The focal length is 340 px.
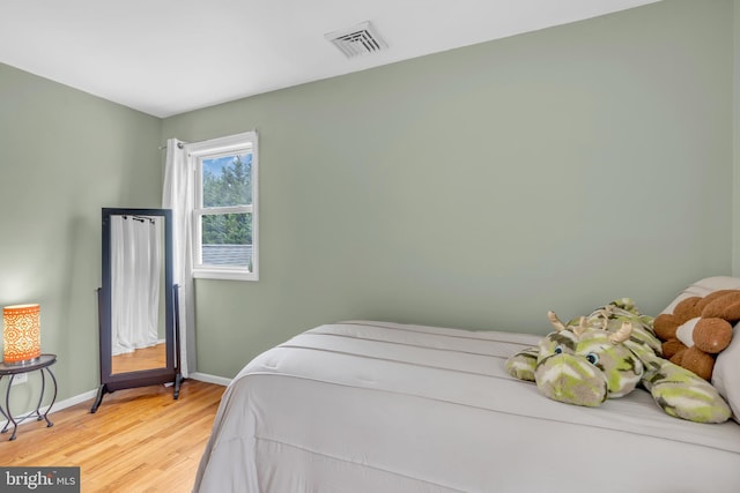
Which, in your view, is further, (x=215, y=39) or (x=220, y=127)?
(x=220, y=127)

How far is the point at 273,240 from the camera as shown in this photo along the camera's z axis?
2.91m

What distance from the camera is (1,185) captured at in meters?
2.43

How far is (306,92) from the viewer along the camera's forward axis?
9.12ft

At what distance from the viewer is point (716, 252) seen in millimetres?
1735

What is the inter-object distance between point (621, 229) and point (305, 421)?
1905 millimetres

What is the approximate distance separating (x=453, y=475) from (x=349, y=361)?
604mm

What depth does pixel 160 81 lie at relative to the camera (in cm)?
273

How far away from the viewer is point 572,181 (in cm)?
200

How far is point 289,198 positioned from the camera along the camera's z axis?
2.84 metres

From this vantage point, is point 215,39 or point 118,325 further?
point 118,325

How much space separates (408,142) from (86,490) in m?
2.75

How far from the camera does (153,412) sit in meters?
2.66

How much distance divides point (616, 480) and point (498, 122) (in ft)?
6.26

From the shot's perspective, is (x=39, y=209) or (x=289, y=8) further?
(x=39, y=209)

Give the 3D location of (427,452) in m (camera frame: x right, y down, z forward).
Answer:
(0.18, 0.66, 1.10)

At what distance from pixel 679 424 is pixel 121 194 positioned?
4.01 metres

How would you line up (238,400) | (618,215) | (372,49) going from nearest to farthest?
(238,400) → (618,215) → (372,49)

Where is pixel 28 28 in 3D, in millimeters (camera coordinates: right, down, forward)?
(-2053, -1313, 2051)

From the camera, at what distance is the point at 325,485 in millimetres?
1210

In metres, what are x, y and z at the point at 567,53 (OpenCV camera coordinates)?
(1.17, -1.14, 2.02)

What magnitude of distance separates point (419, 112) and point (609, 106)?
44.1 inches

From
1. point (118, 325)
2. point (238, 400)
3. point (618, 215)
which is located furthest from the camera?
point (118, 325)
